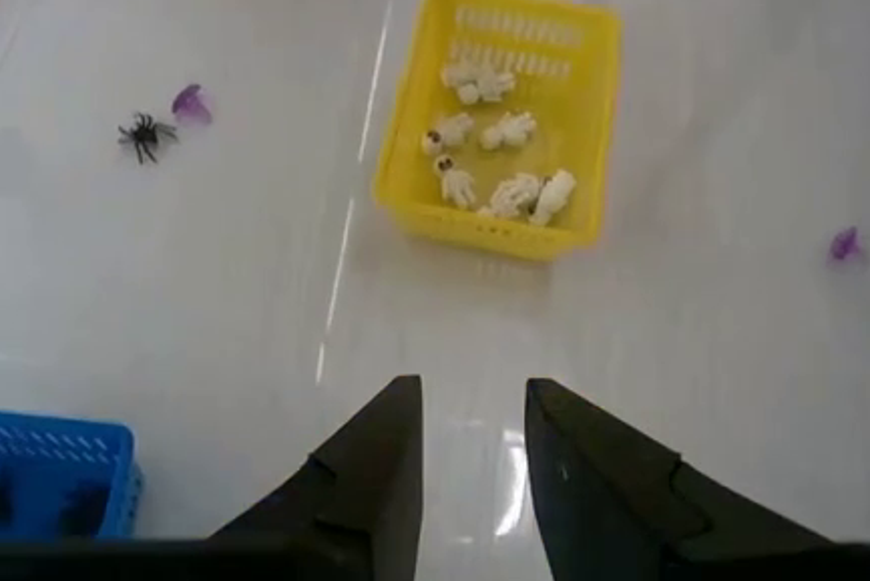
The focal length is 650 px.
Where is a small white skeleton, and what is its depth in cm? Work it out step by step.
Position in the image: (513, 131)
Edge pixels: (483, 131), (533, 131)
Apparent span = 533 - 483 = 50 px
Physical span ~ 3.1 cm
Distance = focal length * physical span / apparent span = 650 * 3.1 / 50 = 40.3 cm
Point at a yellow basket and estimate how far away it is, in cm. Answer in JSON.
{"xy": [543, 37], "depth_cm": 38.3}
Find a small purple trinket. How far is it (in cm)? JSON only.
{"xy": [185, 107], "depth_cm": 39.5}
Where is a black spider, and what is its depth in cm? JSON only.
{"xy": [141, 135], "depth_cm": 38.5}
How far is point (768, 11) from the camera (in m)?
0.447
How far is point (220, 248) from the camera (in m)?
0.363
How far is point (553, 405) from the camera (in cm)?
9.3
